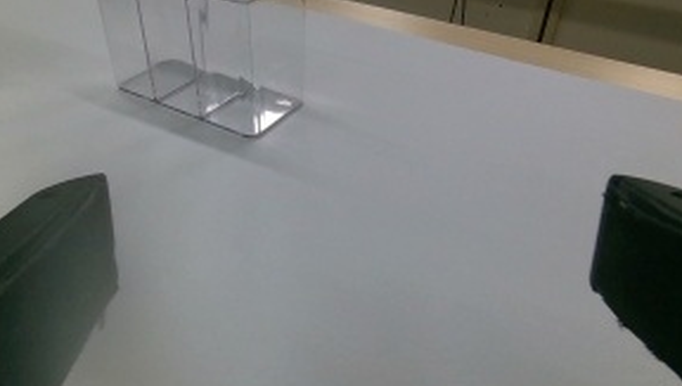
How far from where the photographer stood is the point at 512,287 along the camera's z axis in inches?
9.03

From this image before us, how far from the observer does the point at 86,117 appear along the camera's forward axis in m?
0.321

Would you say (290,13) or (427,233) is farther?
(290,13)

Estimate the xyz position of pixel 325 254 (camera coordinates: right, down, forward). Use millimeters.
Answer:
(-7, 28, 239)

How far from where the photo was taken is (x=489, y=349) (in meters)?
0.205

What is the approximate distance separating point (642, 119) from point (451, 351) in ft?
0.783

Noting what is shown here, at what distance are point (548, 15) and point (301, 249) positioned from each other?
140.8cm

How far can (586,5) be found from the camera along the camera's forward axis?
136.1 centimetres

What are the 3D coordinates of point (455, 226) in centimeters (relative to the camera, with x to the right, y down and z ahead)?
(5.6, 1.6, 25.8)

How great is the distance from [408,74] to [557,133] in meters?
0.114

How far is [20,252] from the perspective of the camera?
0.211ft

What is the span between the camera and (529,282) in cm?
23.2

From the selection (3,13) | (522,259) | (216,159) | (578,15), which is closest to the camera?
(522,259)

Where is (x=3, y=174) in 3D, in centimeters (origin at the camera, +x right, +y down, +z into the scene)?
(-18.7, -1.0, 27.1)

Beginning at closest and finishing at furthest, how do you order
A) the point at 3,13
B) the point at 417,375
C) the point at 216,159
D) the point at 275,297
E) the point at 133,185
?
1. the point at 417,375
2. the point at 275,297
3. the point at 133,185
4. the point at 216,159
5. the point at 3,13

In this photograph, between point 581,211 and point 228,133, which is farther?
point 228,133

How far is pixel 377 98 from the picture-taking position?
1.161 feet

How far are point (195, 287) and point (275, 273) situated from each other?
35 mm

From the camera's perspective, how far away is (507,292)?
22.7cm

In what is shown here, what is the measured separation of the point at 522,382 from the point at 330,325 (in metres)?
0.072

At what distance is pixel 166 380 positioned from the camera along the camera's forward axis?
0.607ft

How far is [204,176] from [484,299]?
155mm

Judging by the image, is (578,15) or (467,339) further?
(578,15)
